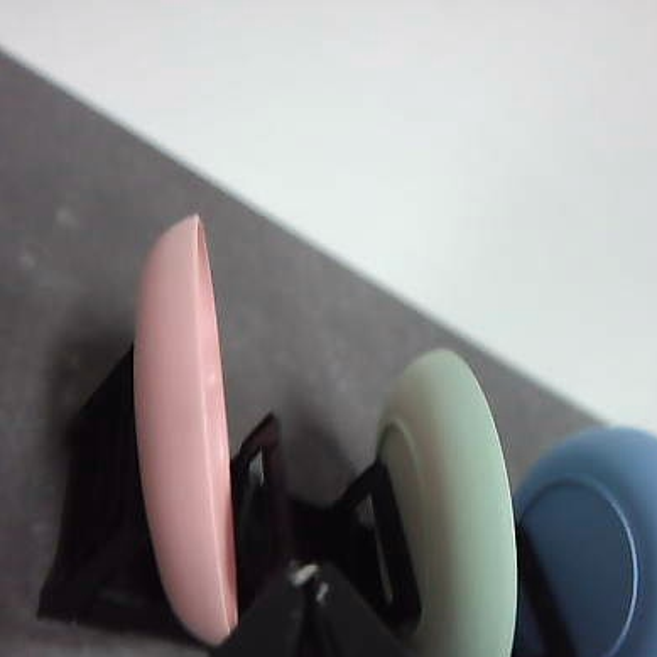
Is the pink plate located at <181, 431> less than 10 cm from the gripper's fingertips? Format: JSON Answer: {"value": false}
